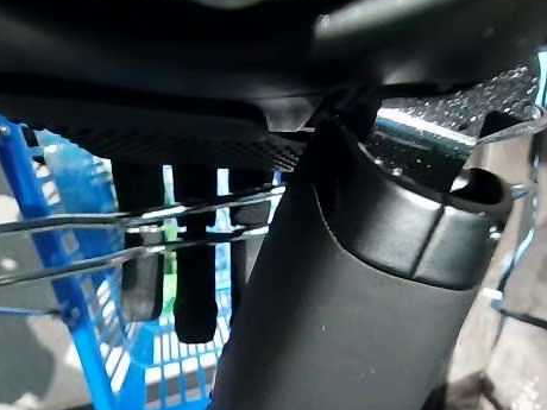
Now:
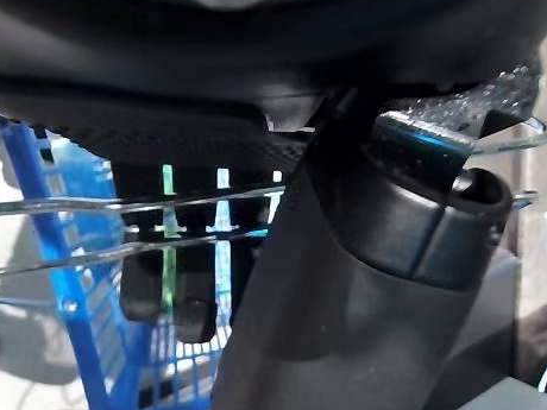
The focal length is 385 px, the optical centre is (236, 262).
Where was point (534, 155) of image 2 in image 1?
hidden
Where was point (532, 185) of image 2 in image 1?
hidden
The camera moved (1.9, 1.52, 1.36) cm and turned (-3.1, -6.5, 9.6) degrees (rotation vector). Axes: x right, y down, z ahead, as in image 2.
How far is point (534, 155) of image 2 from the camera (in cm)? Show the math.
Same point in image 1: hidden, so can't triangulate
Estimated depth ≈ 71.6 cm
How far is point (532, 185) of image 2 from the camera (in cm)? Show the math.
Same point in image 1: hidden, so can't triangulate
Estimated depth ≈ 73.1 cm
